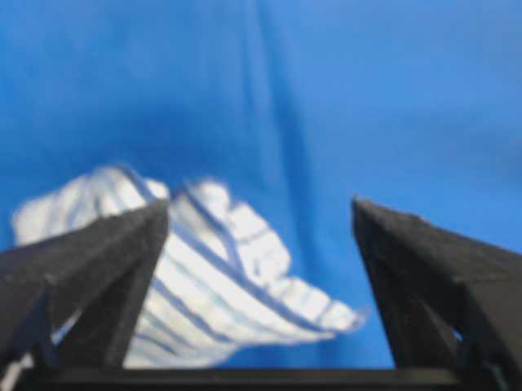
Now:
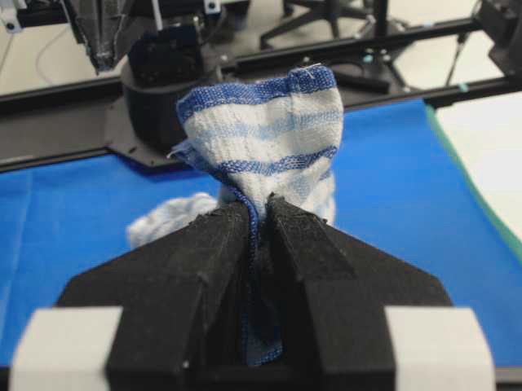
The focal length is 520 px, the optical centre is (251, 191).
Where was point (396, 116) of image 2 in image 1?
out of view
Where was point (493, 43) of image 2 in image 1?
out of view
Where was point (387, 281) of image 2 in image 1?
on the gripper
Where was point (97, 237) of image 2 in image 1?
out of view
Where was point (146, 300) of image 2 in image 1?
on the gripper
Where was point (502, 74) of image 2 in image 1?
out of view
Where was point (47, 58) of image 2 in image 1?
out of view
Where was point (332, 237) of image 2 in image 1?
on the gripper
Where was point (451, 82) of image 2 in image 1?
out of view
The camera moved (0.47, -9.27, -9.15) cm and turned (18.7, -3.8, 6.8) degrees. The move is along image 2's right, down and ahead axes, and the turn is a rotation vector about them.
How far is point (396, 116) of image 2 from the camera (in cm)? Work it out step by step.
In image 1: out of view, so can't triangulate
Depth ≈ 67.6 cm
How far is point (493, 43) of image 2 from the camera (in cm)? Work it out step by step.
In image 1: out of view, so can't triangulate
Depth ≈ 78.1 cm
